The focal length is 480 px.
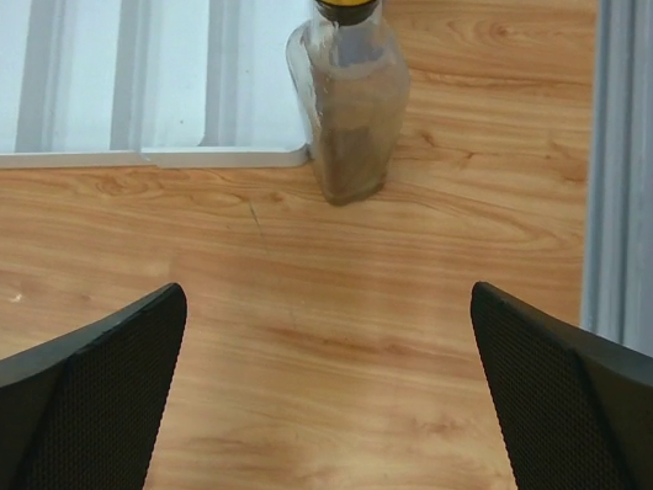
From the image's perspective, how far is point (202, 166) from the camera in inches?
16.18

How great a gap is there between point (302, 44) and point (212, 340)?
0.866 ft

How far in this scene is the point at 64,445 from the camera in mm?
83

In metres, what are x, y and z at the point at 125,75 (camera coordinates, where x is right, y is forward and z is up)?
(-0.182, 0.426, 0.153)

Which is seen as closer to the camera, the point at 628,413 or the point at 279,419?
the point at 628,413

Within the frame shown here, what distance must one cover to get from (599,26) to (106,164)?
0.46 meters

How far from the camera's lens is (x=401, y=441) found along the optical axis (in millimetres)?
380

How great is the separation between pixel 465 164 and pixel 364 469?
0.26m

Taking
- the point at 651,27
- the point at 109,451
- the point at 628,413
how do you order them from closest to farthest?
the point at 628,413 < the point at 109,451 < the point at 651,27

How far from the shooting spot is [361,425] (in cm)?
38.3

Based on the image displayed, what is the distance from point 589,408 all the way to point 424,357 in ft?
1.03

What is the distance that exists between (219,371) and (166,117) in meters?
0.23

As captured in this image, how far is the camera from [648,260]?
42.1 centimetres

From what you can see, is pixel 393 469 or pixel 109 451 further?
pixel 393 469

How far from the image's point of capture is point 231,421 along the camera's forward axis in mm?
388

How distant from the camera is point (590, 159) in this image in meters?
0.41

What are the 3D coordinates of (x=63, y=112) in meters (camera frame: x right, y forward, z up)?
(-0.237, 0.425, 0.119)

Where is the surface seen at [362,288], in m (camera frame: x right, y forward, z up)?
(0.030, 0.398, -0.036)

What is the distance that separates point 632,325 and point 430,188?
8.79 inches

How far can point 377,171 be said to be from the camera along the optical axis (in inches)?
13.26

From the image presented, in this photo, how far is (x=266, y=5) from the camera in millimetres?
434

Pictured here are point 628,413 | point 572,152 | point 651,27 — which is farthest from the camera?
point 651,27

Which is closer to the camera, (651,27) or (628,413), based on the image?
(628,413)
